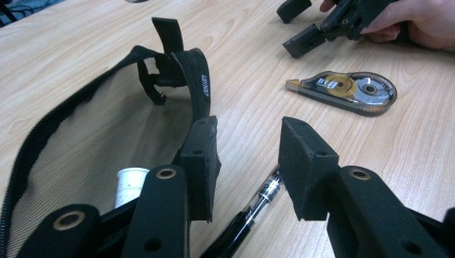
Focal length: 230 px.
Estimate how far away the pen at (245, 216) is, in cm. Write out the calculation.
Physical span ≈ 1.3 cm
Opposite edges: (239, 211), (254, 224)
Apparent span = √((254 - 239)² + (224 - 211)²) = 20 px
Distance from the camera = focal length · physical span / apparent span = 230 · 1.3 / 20 = 14.9 cm
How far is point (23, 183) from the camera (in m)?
0.111
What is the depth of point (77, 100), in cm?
13.7
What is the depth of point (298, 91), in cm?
23.7
